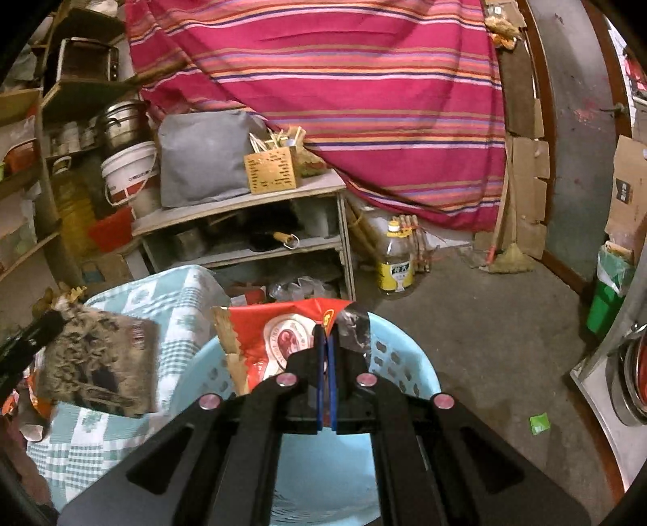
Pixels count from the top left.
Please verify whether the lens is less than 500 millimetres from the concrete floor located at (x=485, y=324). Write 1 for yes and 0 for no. 0
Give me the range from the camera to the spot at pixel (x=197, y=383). approx. 216 millimetres
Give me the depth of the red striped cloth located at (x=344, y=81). approx. 836 millimetres
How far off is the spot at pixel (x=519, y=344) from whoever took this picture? approx. 702 millimetres
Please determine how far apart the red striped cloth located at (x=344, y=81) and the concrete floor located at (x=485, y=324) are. approx. 1157 millimetres
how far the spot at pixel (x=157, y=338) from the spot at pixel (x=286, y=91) approx. 983 millimetres
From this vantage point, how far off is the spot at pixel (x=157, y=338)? approx. 296 millimetres
